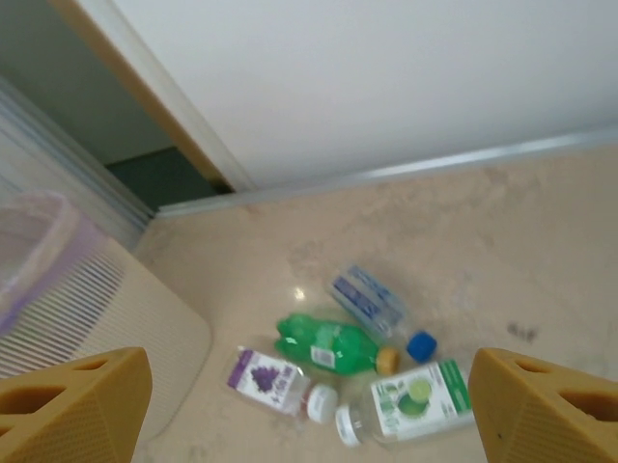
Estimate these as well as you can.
Drag the blue cap @ (x=421, y=346) horizontally toward the nearest side edge of the frame. Which of its sides is at the back, right or left?
Answer: Left
Suppose a light puff of air blows the white cap @ (x=323, y=397) slightly toward the camera's left. Do the white cap @ (x=323, y=397) and the blue cap @ (x=421, y=346) end up further apart or closer together?
Answer: Further apart
